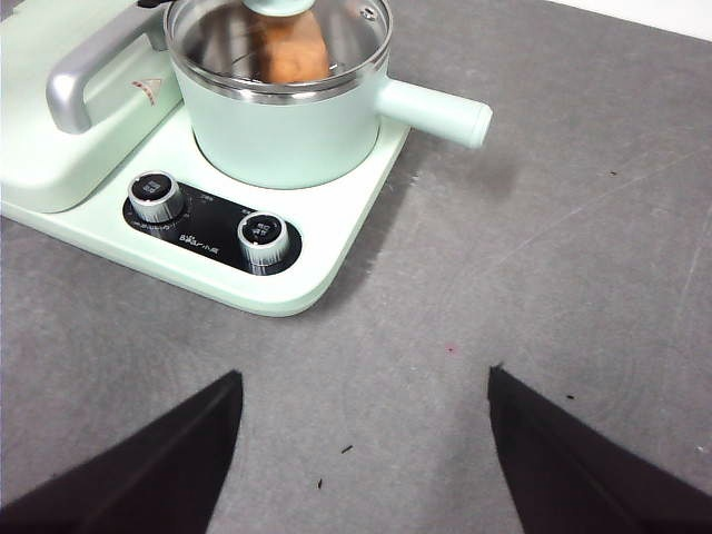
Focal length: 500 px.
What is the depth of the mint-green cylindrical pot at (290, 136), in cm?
34.7
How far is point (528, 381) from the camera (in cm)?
36.7
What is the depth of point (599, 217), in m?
0.46
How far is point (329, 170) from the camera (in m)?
0.38
